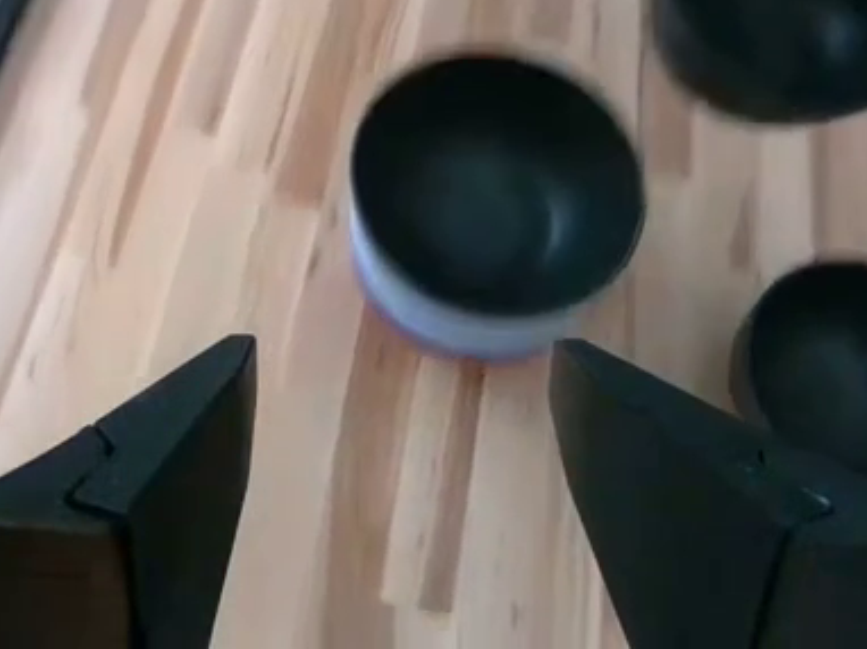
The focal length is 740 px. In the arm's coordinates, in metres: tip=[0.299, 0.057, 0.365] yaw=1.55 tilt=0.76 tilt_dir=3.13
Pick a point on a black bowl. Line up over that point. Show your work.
Black bowl: at (493, 159)
Where the gripper would land: (378, 520)
Gap right in the image ≈ 0.063 m
Gap up in the image ≈ 0.174 m
Image right, in the arm's axes = (cos(yaw), sin(yaw)) = (cos(1.55), sin(1.55)) = (0.021, 1.000)
Image up, in the arm's axes = (-sin(yaw), cos(yaw)) = (-1.000, 0.021)
Move = gap right × image right + gap up × image up = 0.063 × (0.021, 1.000) + 0.174 × (-1.000, 0.021) = (-0.173, 0.067) m
Goal = tip + move = (0.299, 0.057) + (-0.173, 0.067) = (0.126, 0.124) m
Length of the move = √((-0.173)² + 0.067²) = 0.186 m
Lined up to begin with (within 0.02 m)? 0.186 ≥ 0.02, so no
